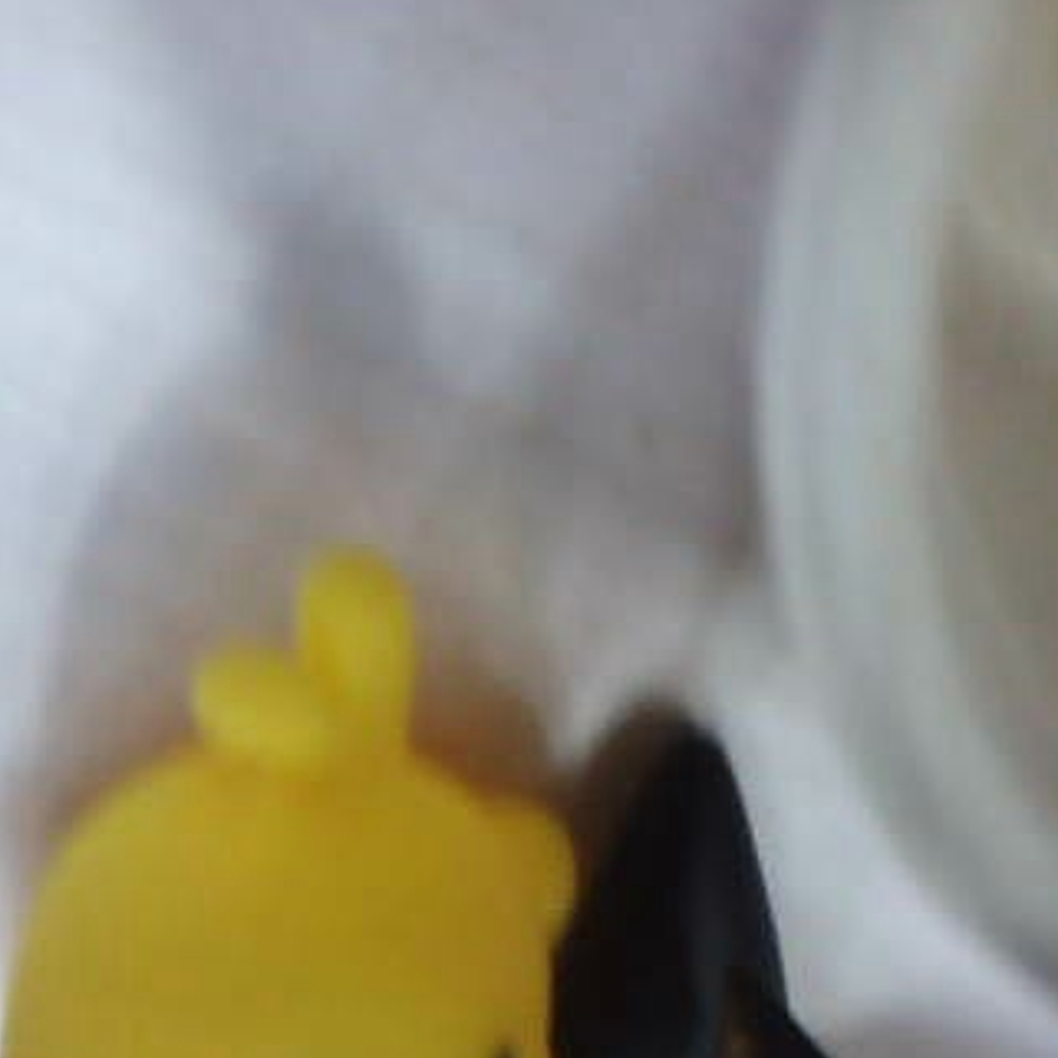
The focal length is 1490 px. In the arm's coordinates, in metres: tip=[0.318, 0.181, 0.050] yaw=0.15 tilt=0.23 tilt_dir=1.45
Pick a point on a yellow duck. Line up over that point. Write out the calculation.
Yellow duck: pixel (278, 1003)
Spot straight below the gripper: (294, 990)
Gap right in the picture ≈ 0.000 m
Gap up in the picture ≈ 0.007 m
Picture right, in the arm's axes = (cos(yaw), sin(yaw)) = (cos(0.15), sin(0.15)) = (0.989, 0.149)
Picture up, in the arm's axes = (-sin(yaw), cos(yaw)) = (-0.149, 0.989)
Move = gap right * picture right + gap up * picture up = 0.000 * (0.989, 0.149) + 0.007 * (-0.149, 0.989) = (-0.001, 0.007) m
New position = tip + move = (0.318, 0.181) + (-0.001, 0.007) = (0.317, 0.188) m
Distance to move = sqrt((-0.001)^2 + 0.007^2) = 0.007 m
Lined up before the move (within 0.02 m)? 0.007 < 0.02, so yes
